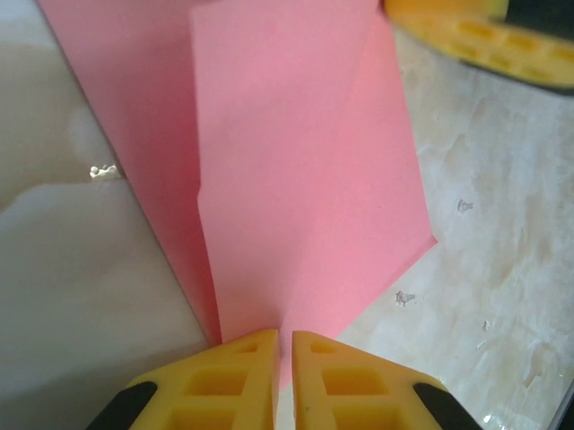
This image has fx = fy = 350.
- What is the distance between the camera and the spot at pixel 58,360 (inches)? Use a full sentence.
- The depth of the spot at pixel 58,360 is 2.6 inches.
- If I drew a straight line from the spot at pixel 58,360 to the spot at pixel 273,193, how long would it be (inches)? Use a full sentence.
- Taking depth into account, the spot at pixel 58,360 and the spot at pixel 273,193 are 2.3 inches apart.
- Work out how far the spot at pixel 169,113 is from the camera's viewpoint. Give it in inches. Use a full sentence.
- Along the camera's viewing axis, the spot at pixel 169,113 is 2.9 inches out.
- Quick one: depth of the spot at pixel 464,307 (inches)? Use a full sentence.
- Seen from the camera, the spot at pixel 464,307 lies at a depth of 6.4 inches.
